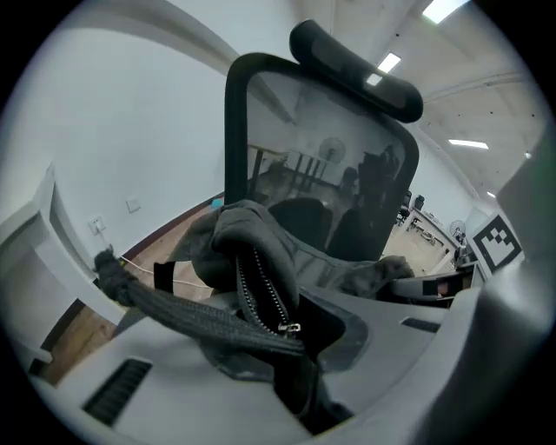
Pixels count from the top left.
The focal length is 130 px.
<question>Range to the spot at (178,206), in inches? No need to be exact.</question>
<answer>~36 in</answer>
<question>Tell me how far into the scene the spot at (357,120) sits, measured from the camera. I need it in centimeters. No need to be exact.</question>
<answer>~21 cm</answer>
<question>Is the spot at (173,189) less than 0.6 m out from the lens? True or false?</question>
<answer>false</answer>
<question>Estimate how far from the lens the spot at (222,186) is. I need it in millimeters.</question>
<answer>~1429 mm</answer>
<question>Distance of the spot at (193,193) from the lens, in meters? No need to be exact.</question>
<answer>~1.03 m</answer>
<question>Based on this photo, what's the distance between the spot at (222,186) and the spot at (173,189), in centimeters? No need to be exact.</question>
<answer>~66 cm</answer>
